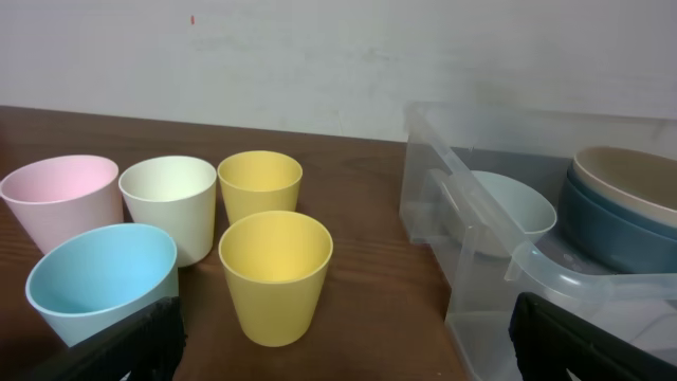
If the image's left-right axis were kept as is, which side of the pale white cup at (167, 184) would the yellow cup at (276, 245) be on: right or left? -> Right.
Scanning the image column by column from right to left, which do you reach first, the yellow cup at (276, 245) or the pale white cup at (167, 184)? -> The yellow cup.
